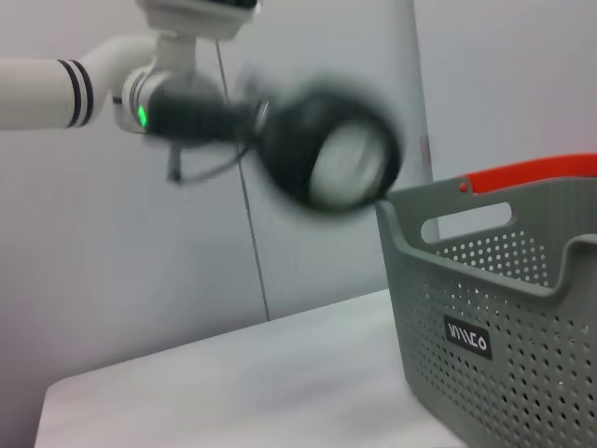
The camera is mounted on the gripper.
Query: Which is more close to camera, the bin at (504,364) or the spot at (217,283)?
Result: Going with the bin at (504,364).
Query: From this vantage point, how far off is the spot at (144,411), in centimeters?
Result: I'd estimate 63.1 cm.
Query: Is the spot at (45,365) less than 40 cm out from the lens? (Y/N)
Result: N.
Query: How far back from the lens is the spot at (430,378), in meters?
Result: Roughly 0.499 m from the viewpoint.
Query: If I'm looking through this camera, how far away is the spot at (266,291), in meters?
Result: That's 0.903 m.
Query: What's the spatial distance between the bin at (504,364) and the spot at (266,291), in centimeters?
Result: Estimated: 55.8 cm.
